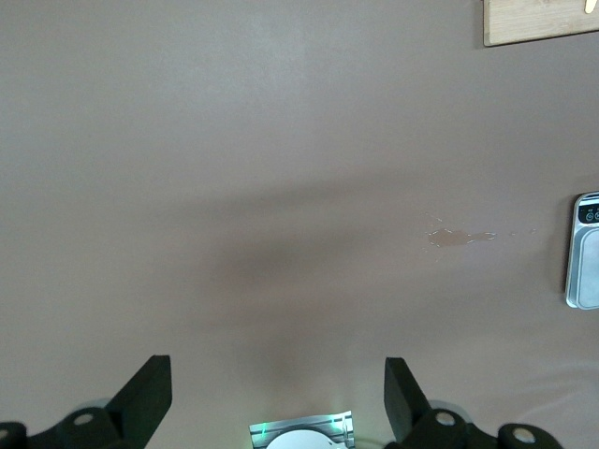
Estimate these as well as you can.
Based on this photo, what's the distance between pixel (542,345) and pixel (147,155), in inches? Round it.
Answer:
30 in
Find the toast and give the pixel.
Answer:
The camera can't see the toast from here.
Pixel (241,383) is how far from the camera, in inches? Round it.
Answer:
26 in
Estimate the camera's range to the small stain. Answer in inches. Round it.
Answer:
23 in
